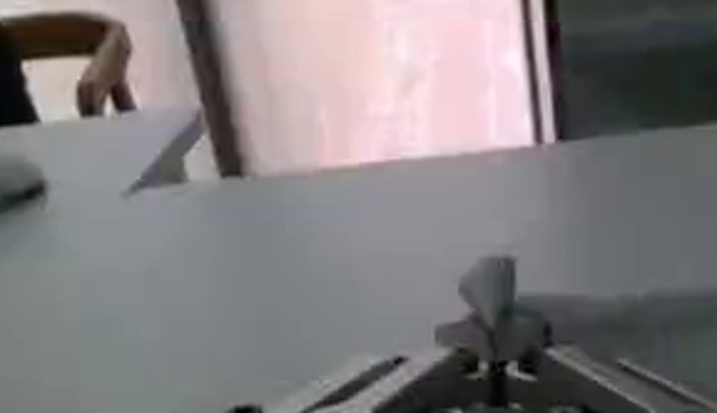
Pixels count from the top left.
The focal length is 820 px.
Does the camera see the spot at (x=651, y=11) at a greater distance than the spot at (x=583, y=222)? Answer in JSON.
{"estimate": true}

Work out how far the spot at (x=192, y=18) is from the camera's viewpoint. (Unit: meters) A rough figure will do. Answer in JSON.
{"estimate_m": 1.7}

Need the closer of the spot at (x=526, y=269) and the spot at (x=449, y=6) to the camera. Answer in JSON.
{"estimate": "spot at (x=526, y=269)"}

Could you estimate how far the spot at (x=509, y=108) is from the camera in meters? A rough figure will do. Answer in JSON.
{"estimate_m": 1.7}

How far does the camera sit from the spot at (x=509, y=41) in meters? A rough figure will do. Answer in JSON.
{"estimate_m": 1.6}

